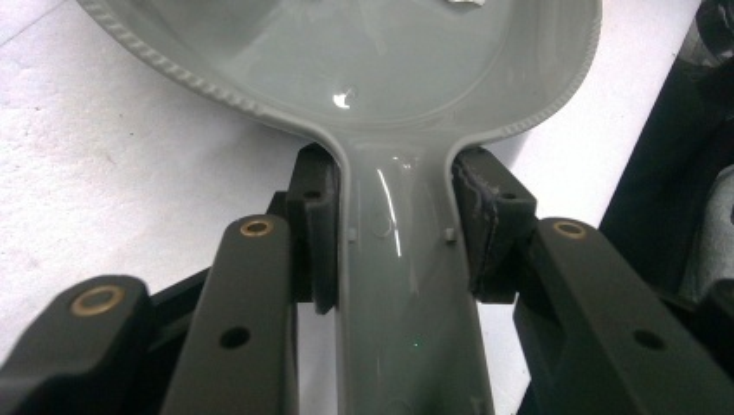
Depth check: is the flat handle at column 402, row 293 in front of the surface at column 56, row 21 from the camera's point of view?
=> Yep.
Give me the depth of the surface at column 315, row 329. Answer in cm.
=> 11.2 cm.
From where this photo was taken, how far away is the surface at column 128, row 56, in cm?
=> 11.6 cm.
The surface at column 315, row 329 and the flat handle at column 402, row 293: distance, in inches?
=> 1.6 in.
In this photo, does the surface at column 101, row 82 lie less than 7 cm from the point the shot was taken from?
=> Nope.
